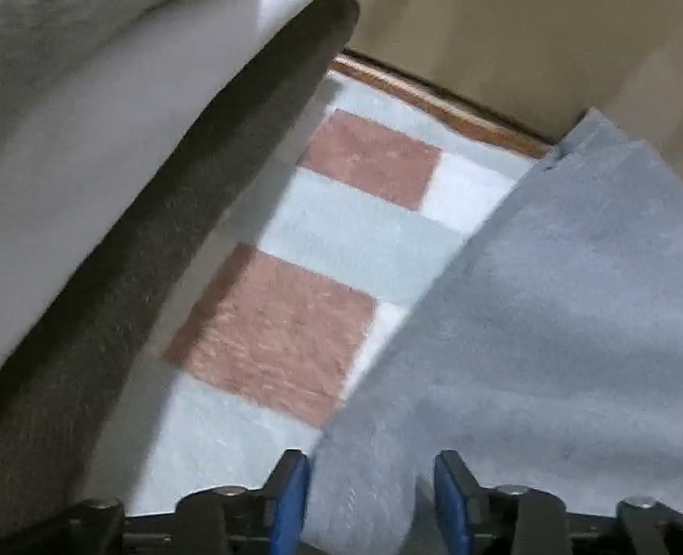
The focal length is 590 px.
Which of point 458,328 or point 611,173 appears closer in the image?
point 458,328

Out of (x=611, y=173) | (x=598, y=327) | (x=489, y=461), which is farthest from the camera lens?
(x=611, y=173)

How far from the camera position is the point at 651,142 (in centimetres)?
36.1

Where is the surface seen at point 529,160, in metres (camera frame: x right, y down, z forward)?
(0.116, -0.075, 0.346)

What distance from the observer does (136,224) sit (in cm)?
14.6

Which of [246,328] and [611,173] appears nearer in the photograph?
[246,328]

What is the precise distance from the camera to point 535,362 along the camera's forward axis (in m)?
0.23

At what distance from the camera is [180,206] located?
0.523 ft

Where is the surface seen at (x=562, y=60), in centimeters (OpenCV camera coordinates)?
(14.6, -14.9, 35.3)

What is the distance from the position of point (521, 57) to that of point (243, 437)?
30.8cm

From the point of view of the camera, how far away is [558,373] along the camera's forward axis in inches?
8.88

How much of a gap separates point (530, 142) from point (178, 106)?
29.1 centimetres

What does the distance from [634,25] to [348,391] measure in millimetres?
298

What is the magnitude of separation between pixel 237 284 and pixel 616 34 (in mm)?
289

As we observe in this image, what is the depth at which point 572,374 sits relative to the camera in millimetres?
226

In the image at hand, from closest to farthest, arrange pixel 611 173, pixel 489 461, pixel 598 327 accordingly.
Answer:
pixel 489 461
pixel 598 327
pixel 611 173

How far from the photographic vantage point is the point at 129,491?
0.571 feet

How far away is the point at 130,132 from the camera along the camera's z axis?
11.5 cm

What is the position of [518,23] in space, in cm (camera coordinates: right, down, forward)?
(11.5, -17.1, 34.9)

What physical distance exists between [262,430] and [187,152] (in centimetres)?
9.8

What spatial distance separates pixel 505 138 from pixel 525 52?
0.07m

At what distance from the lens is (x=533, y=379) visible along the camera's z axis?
22.1 centimetres
